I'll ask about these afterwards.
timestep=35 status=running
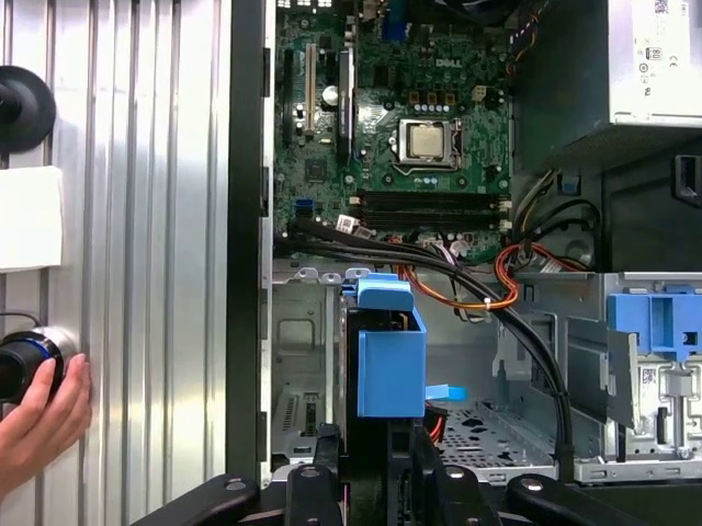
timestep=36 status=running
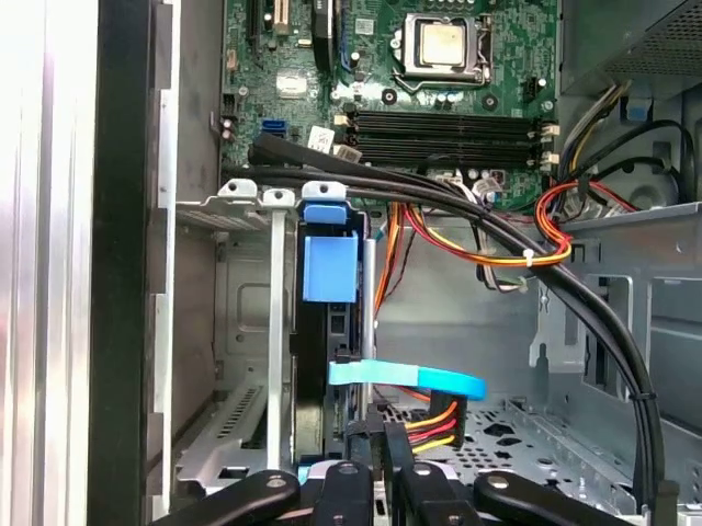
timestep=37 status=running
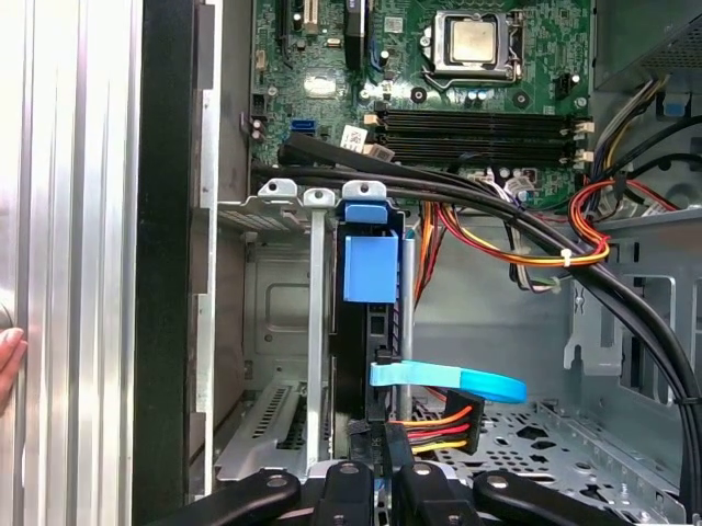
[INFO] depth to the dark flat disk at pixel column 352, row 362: 17.6 cm
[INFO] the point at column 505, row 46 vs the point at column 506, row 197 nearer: The point at column 506, row 197
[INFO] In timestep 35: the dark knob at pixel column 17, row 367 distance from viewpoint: 37.0 cm
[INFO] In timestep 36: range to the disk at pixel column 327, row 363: 17.8 cm
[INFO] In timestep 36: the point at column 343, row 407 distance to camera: 17.9 cm
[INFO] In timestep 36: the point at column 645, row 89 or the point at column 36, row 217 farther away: The point at column 645, row 89
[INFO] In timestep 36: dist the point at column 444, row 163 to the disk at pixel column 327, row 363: 18.8 cm
